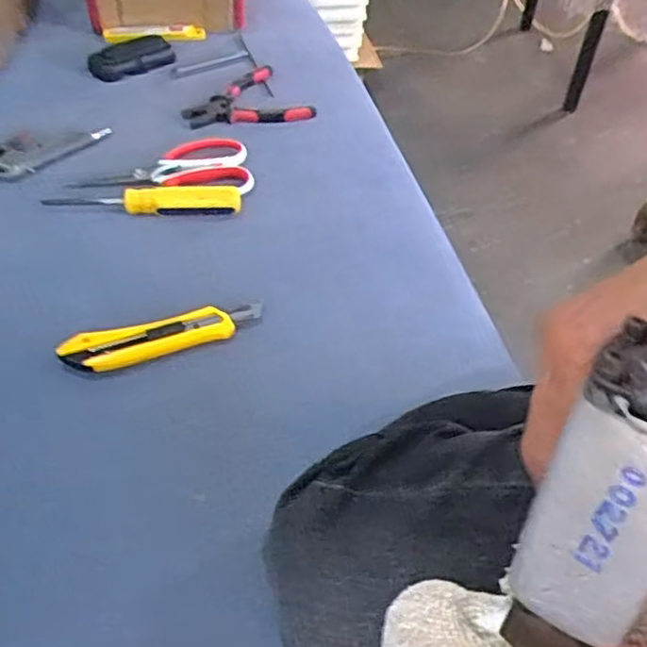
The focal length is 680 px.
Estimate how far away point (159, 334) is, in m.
0.56
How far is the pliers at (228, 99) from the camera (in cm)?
84.5
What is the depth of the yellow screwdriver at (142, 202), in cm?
68.5
